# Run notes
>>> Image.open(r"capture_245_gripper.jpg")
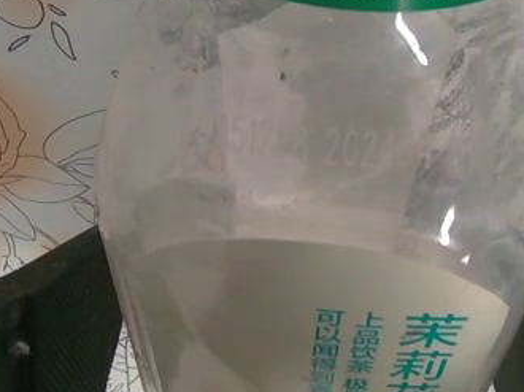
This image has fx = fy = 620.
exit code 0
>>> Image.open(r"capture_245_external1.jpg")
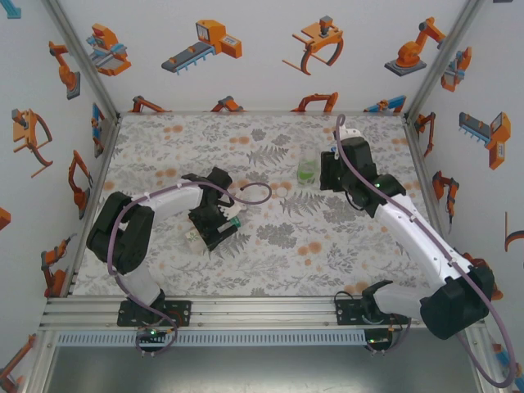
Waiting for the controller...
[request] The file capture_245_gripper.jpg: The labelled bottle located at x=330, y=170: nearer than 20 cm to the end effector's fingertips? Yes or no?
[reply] Yes.
